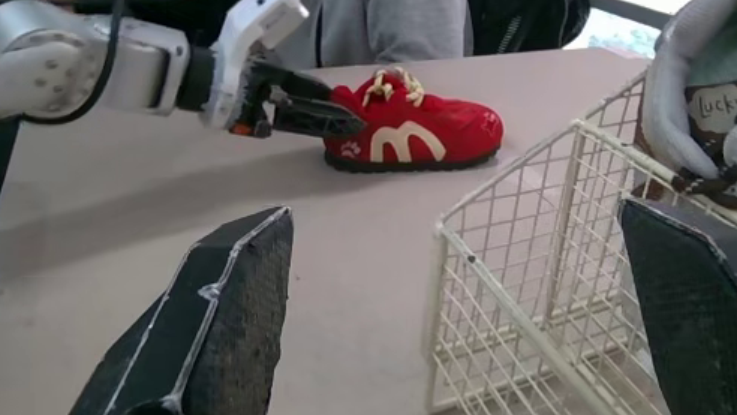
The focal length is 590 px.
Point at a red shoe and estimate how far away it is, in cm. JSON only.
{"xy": [417, 131], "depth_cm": 47.9}
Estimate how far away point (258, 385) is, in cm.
8.1
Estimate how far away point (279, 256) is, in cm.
9.7
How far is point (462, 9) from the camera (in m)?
0.833
